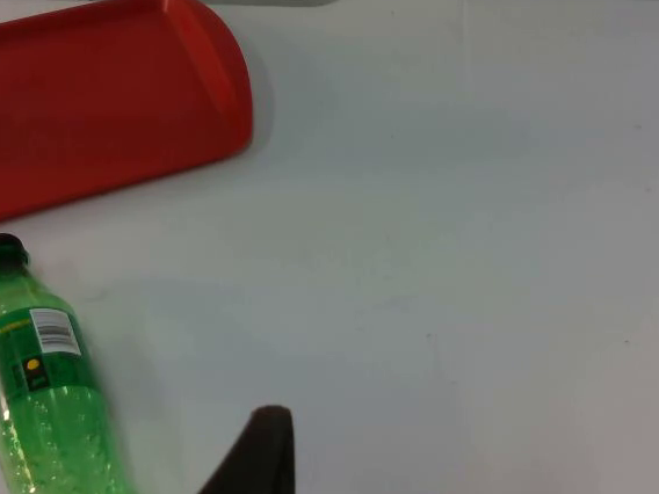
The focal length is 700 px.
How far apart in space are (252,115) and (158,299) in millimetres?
184

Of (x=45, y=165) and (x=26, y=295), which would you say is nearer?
(x=26, y=295)

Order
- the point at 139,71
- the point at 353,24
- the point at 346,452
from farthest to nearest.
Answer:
the point at 353,24, the point at 139,71, the point at 346,452

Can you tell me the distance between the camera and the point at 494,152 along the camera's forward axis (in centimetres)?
58.2

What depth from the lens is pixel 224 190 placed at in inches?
21.86

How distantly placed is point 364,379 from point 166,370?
12.6 cm

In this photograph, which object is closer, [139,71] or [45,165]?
[45,165]

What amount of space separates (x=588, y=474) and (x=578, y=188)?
0.235 meters

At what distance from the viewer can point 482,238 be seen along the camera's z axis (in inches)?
20.48

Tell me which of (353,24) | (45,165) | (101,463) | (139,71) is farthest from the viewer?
(353,24)

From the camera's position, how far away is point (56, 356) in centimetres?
39.3

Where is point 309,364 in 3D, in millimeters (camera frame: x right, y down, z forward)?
(-13, 76, 451)

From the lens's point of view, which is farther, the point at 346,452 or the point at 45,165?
the point at 45,165

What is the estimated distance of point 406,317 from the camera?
1.557ft

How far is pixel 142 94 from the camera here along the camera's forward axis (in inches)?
24.80

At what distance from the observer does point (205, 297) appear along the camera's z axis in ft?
1.597

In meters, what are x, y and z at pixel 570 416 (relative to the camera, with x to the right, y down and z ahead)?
(0.144, 0.102, 0.427)

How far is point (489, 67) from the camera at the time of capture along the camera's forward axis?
2.155 feet

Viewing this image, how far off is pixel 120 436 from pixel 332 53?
1.342ft

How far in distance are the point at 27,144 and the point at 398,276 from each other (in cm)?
32.8

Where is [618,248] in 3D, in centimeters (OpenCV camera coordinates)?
(20.8, 0.1, 51.3)

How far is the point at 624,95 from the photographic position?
62.7 centimetres

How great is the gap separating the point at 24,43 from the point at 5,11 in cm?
7.4
